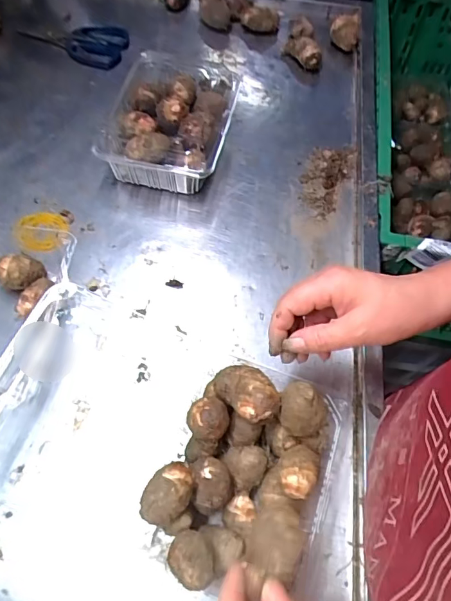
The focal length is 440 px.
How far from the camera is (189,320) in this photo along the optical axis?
0.44m

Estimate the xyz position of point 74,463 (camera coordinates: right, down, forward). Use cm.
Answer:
(-12.7, 13.8, 37.6)

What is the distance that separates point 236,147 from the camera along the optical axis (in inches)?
21.33

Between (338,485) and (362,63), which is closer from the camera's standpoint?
(338,485)

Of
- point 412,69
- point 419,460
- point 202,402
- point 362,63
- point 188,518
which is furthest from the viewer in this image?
point 412,69

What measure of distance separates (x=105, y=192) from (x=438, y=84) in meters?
0.71

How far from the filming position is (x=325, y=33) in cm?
63.0

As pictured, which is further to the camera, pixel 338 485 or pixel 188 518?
pixel 338 485

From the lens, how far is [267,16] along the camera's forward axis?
2.038 ft

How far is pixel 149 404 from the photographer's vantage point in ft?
1.33

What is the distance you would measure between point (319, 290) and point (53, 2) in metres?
0.67

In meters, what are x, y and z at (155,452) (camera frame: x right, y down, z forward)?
(-0.061, 0.133, 0.389)

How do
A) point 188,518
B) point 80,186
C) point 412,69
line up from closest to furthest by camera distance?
1. point 188,518
2. point 80,186
3. point 412,69

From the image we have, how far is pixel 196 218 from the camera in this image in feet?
1.64

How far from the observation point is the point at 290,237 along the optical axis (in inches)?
19.35

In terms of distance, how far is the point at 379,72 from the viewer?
0.64m

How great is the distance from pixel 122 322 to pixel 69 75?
364mm

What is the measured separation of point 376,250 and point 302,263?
0.08 metres

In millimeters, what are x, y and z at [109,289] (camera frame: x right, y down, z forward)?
(-117, -11, 450)

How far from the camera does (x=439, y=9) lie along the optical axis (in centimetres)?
73.8

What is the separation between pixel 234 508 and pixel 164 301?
20.4cm

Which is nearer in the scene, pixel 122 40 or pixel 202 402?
pixel 202 402

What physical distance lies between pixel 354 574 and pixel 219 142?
16.69 inches
